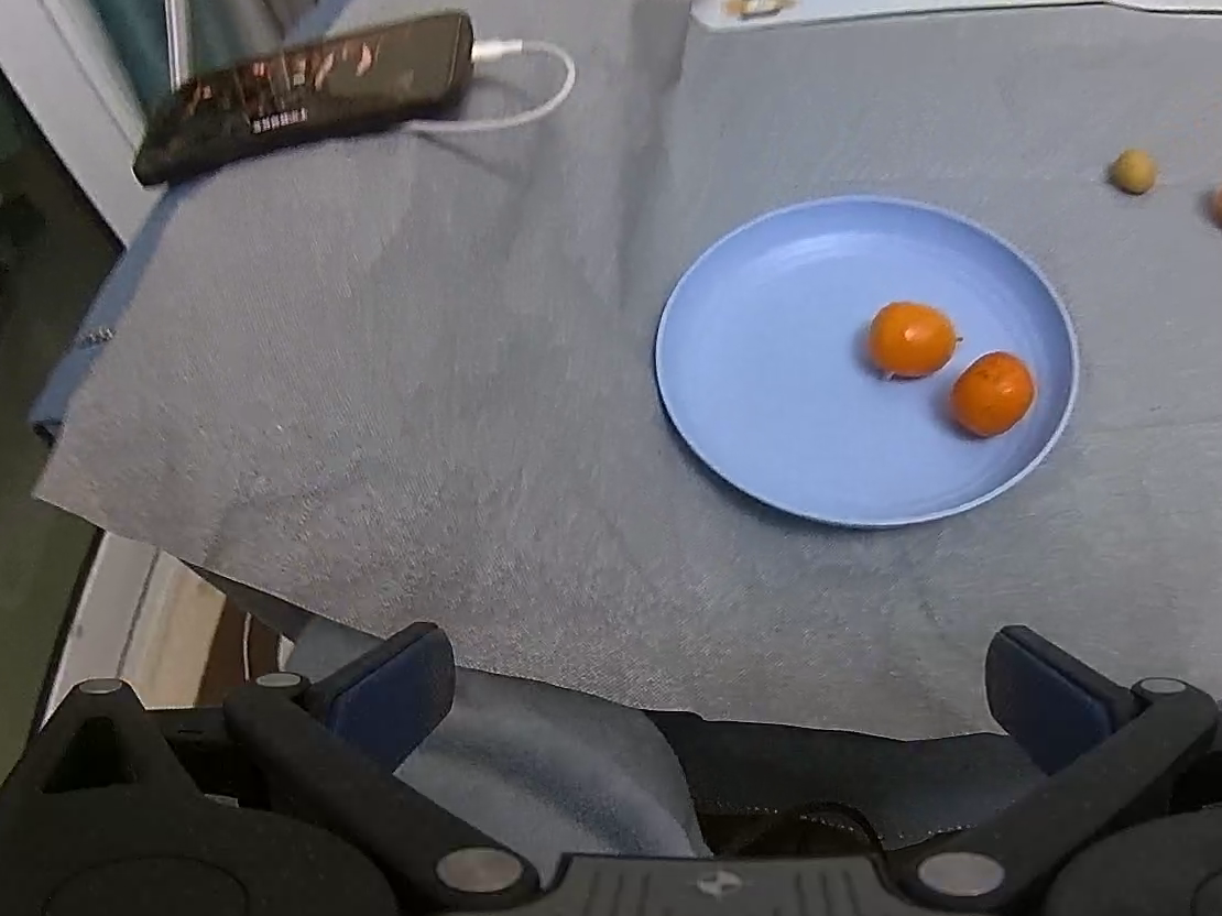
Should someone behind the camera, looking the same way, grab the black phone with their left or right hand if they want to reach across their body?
Right
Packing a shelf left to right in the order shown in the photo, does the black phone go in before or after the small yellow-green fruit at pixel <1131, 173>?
Before
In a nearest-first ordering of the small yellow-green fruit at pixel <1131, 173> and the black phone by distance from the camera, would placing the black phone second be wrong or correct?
Wrong
